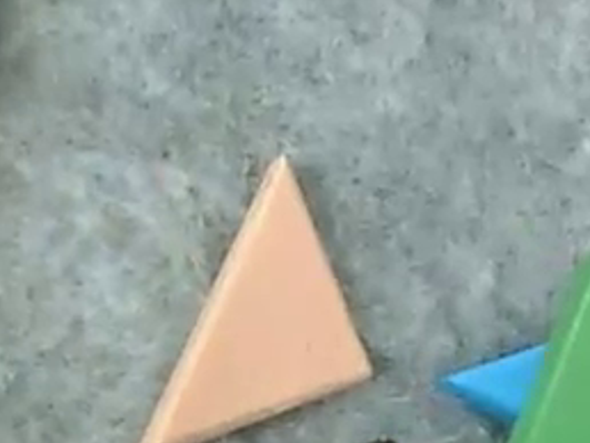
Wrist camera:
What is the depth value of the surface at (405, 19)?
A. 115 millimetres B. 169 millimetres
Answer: B.
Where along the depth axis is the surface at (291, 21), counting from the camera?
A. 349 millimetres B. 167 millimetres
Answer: B.
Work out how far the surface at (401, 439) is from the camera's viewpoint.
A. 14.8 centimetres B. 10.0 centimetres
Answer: A.
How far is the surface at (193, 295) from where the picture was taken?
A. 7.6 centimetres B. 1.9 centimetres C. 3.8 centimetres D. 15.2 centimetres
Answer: D.
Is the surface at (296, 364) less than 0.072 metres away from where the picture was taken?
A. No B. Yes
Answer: A.
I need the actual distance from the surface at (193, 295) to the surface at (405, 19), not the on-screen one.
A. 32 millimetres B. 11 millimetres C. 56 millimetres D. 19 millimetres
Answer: C.
